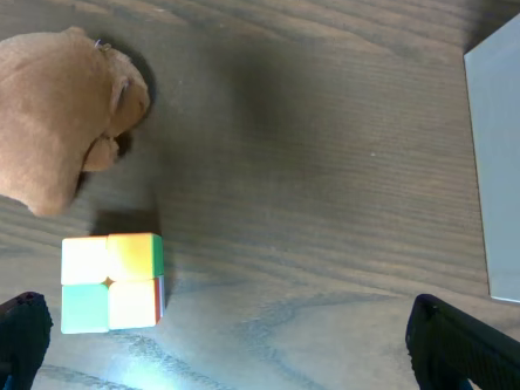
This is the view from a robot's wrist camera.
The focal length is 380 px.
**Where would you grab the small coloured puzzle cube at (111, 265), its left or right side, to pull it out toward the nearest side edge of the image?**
Left.

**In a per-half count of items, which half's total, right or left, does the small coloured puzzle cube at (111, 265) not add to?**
Right.

